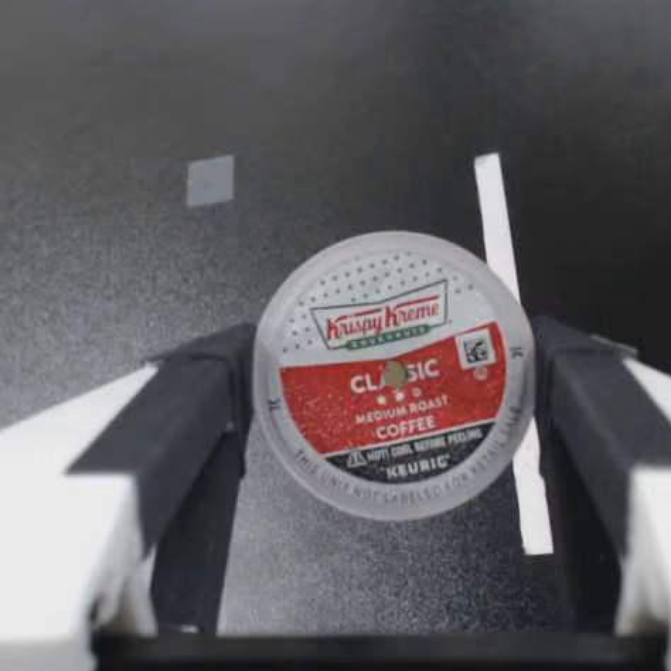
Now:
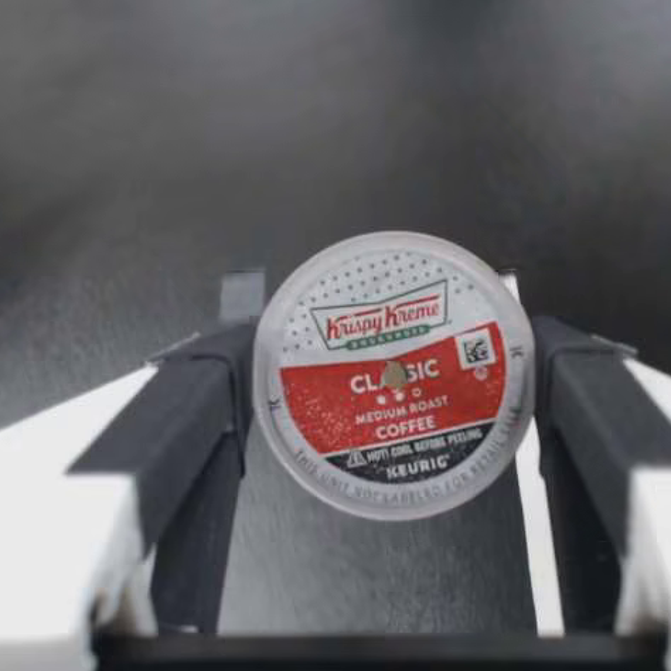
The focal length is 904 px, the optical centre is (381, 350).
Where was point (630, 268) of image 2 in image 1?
[619, 142]
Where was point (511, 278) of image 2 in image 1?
[493, 156]
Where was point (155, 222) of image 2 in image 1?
[116, 107]
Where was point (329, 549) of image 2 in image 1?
hidden
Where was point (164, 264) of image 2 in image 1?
[127, 150]
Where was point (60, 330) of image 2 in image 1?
[19, 222]
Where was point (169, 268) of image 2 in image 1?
[132, 154]
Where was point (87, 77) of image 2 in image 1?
out of view
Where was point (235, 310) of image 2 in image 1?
[203, 197]
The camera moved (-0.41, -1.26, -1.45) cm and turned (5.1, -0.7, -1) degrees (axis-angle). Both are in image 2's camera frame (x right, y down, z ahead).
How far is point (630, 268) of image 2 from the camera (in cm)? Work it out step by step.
Match in image 1: (619, 142)
Lens distortion: small
Corrected for the turn = (619, 142) rotated by (-5.1, 0.7, 1) degrees = (630, 229)
Parallax in y = 229 - 268 = -39 px
Pixels from centre = 229 - 350 = -121 px
Depth = (focal length * move down - pixels from centre * move ahead) / parallax = (904 * (-1.26) - (-121) * (-1.45)) / (-39) = (-1139.04 - 175.45) / (-39) = -1314.49 / (-39) = 33.7 cm
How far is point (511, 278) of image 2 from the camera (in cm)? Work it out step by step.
Match in image 1: (493, 156)
Lens distortion: small
Corrected for the turn = (493, 156) rotated by (-5.1, 0.7, 1) degrees = (505, 241)
Parallax in y = 241 - 278 = -37 px
Pixels from centre = 241 - 350 = -109 px
Depth = (focal length * move down - pixels from centre * move ahead) / parallax = (904 * (-1.26) - (-109) * (-1.45)) / (-37) = (-1139.04 - 158.05) / (-37) = -1297.09 / (-37) = 35.1 cm
